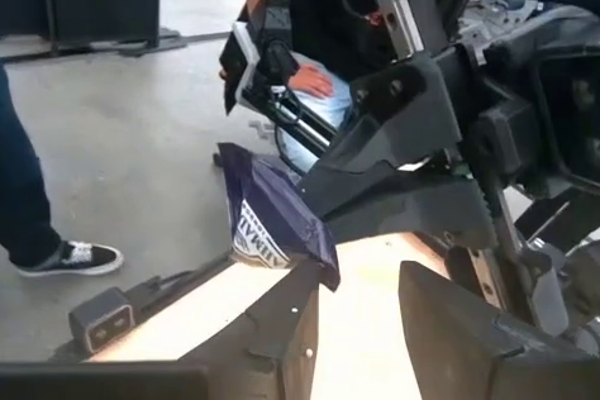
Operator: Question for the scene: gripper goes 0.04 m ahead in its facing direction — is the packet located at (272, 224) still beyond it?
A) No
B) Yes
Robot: A
